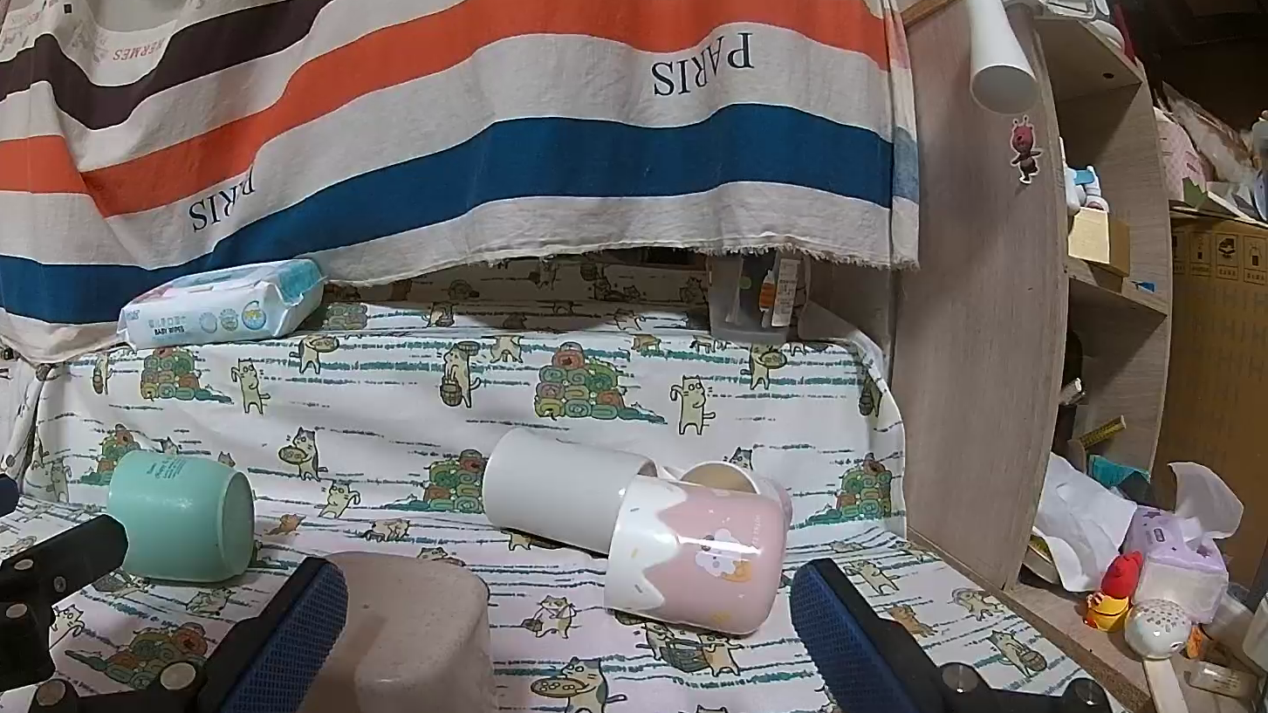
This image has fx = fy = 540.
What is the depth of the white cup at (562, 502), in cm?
39.7
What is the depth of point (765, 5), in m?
0.323
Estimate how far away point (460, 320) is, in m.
0.506
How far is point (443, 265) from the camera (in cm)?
45.7
